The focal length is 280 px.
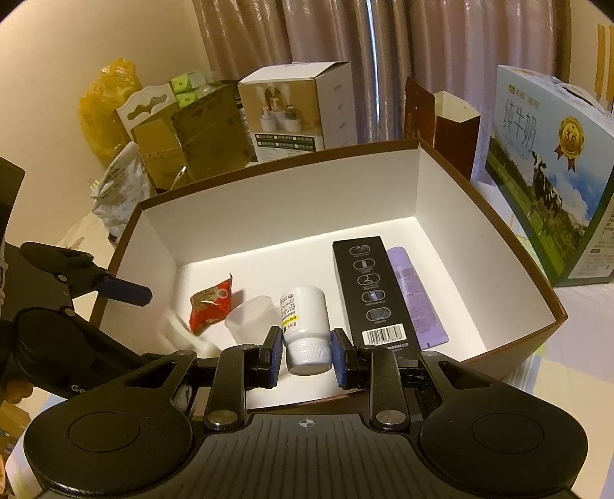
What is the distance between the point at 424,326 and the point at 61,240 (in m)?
1.63

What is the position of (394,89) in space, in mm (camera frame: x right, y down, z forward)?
(371, -747, 1011)

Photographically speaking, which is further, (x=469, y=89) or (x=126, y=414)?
(x=469, y=89)

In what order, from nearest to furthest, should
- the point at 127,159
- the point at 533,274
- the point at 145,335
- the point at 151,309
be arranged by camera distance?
the point at 533,274
the point at 145,335
the point at 151,309
the point at 127,159

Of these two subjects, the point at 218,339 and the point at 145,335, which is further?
the point at 218,339

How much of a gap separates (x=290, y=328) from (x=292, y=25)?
1.40 metres

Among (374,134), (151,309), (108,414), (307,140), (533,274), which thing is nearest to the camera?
(108,414)

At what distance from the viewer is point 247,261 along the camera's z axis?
35.7cm

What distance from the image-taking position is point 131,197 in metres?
0.89

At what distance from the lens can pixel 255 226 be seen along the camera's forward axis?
34.0cm

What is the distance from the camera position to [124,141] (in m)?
1.03

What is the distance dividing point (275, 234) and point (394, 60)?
3.455 feet

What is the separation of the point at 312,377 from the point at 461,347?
0.14 metres

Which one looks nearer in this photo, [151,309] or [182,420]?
[182,420]

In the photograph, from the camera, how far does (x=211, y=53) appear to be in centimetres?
129.0

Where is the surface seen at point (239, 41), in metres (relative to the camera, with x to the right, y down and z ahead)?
(-0.372, -1.247, 1.206)

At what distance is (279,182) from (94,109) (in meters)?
1.25

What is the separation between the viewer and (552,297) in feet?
0.43

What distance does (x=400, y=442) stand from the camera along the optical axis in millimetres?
48

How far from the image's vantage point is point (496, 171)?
14.88 inches

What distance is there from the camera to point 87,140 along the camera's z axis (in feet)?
3.32

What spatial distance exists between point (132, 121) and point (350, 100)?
3.519 feet

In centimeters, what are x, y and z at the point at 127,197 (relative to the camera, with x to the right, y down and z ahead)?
(-65.2, -25.0, 88.2)
